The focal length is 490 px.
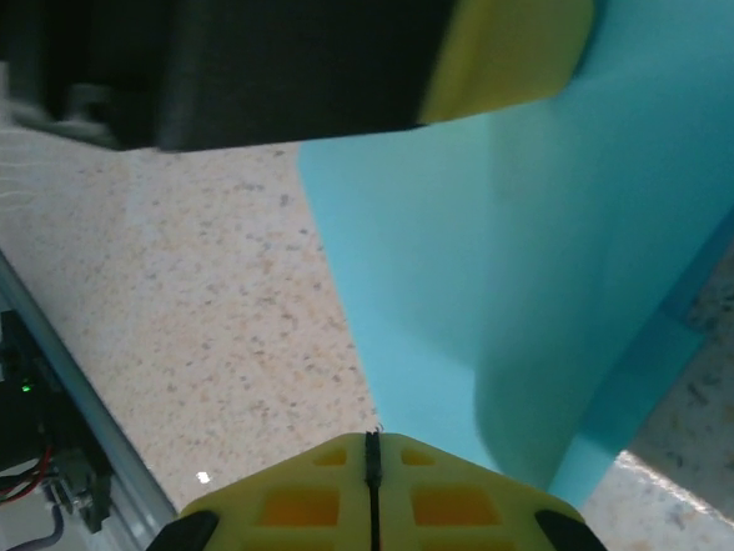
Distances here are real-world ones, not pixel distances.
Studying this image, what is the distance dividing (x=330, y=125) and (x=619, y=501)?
0.09m

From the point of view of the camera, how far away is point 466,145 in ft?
0.35

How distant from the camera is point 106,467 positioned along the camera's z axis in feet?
1.02

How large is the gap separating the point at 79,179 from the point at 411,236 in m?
0.22

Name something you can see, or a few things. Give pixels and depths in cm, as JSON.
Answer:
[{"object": "paper", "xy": [466, 285], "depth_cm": 11.4}, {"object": "green light", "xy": [25, 387], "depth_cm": 35.5}]

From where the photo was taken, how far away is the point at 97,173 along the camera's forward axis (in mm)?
246

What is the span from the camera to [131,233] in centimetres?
23.1

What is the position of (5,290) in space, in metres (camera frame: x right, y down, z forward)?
(-0.315, 0.013, 0.422)

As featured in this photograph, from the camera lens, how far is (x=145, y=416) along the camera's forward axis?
0.26 metres

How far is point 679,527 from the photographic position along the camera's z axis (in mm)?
92

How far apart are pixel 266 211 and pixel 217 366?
7.5 cm

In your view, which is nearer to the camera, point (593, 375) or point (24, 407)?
point (593, 375)

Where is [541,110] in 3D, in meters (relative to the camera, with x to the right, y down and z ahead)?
(0.034, -0.032, 0.096)

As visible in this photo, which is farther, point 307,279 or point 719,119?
point 307,279

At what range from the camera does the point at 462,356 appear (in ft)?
0.39

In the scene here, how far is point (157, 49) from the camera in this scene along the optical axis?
0.07 meters

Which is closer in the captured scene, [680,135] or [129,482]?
[680,135]

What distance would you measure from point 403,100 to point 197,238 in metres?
0.15
